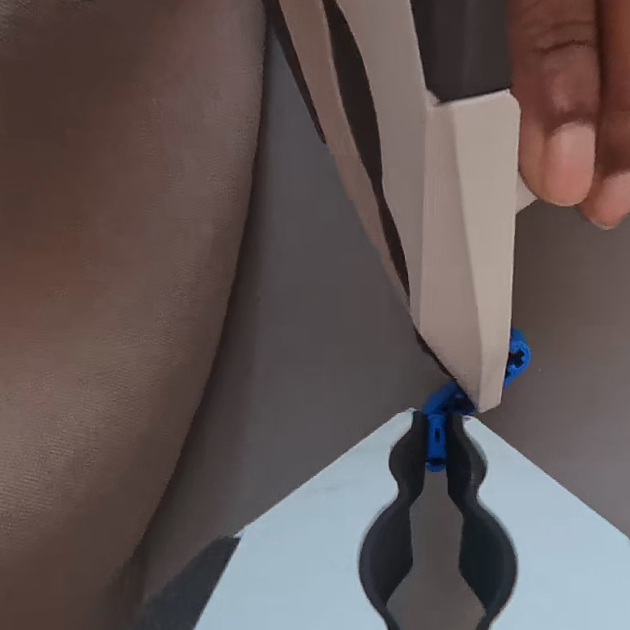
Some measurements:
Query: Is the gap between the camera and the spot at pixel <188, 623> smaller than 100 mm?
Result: Yes.
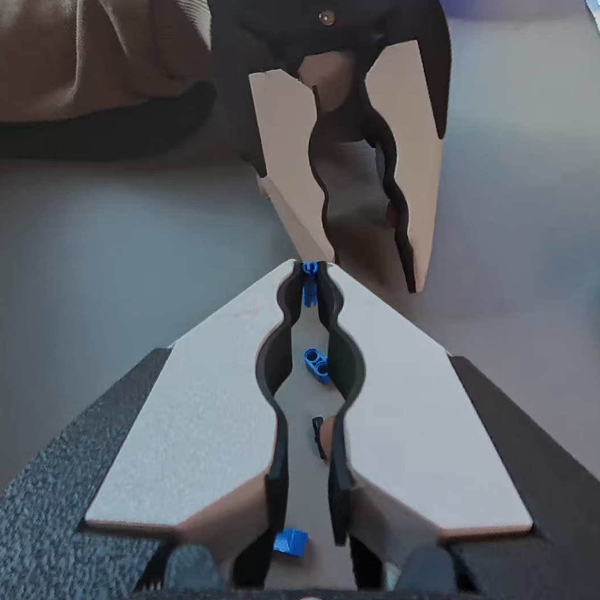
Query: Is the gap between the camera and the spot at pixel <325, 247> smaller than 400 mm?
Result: Yes.
